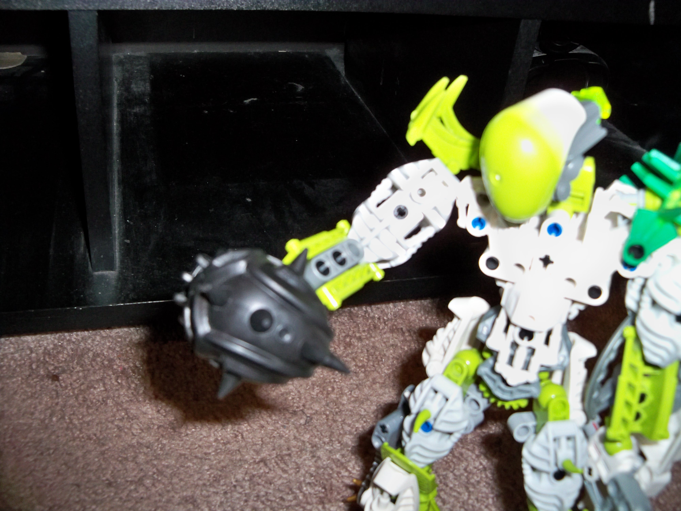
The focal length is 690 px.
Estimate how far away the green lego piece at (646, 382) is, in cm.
24.6
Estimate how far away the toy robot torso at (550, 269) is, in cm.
23.6
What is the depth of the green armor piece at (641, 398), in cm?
24.6
